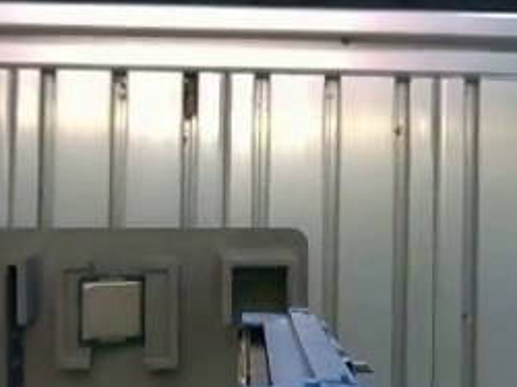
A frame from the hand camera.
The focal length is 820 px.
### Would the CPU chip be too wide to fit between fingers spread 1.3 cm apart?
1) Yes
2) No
1

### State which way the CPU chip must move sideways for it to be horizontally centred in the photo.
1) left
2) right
2

